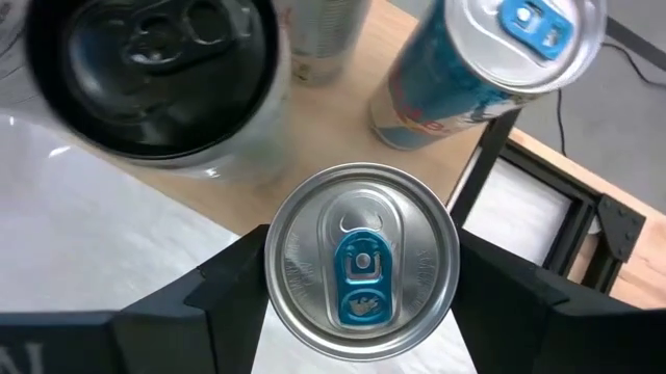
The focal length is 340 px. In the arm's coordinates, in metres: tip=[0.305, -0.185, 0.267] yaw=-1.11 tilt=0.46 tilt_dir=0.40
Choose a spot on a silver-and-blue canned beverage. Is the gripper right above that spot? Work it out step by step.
Silver-and-blue canned beverage: at (363, 259)
Where the gripper would land: (364, 243)
Offset right in the picture ≈ -0.003 m
Offset up in the picture ≈ -0.003 m
Picture right, in the arm's axes = (cos(yaw), sin(yaw)) = (cos(-1.11), sin(-1.11)) = (0.445, -0.896)
Picture up, in the arm's axes = (-sin(yaw), cos(yaw)) = (0.896, 0.445)
Move = offset right × picture right + offset up × picture up = -0.003 × (0.445, -0.896) + (-0.003) × (0.896, 0.445) = (-0.004, 0.001) m
Goal = tip + move = (0.305, -0.185) + (-0.004, 0.001) = (0.301, -0.184) m
Distance to move = √((-0.004)² + 0.001²) = 0.004 m
Lined up (within 0.02 m)? 0.004 < 0.02, so yes
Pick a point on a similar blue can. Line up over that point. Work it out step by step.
Similar blue can: at (500, 62)
Where the gripper would land: (364, 243)
Offset right in the picture ≈ 0.043 m
Offset up in the picture ≈ 0.057 m
Picture right, in the arm's axes = (cos(yaw), sin(yaw)) = (cos(-1.11), sin(-1.11)) = (0.445, -0.896)
Picture up, in the arm's axes = (-sin(yaw), cos(yaw)) = (0.896, 0.445)
Move = offset right × picture right + offset up × picture up = 0.043 × (0.445, -0.896) + 0.057 × (0.896, 0.445) = (0.070, -0.013) m
Goal = tip + move = (0.305, -0.185) + (0.070, -0.013) = (0.375, -0.198) m
Distance to move = √(0.070² + (-0.013)²) = 0.071 m
Lined up before the move (within 0.02 m)? 0.071 ≥ 0.02, so no
